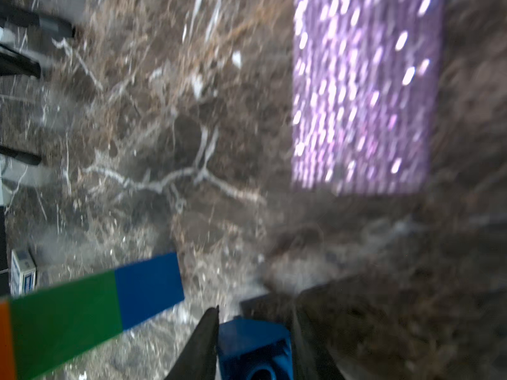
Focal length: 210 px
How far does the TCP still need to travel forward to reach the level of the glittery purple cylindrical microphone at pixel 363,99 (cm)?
approx. 2 centimetres

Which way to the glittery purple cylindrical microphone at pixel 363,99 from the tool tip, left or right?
right

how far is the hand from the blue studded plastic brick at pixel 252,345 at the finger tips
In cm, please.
approx. 1 centimetre

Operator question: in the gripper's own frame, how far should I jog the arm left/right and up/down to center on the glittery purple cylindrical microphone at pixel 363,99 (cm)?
right: 4 centimetres, then up: 8 centimetres

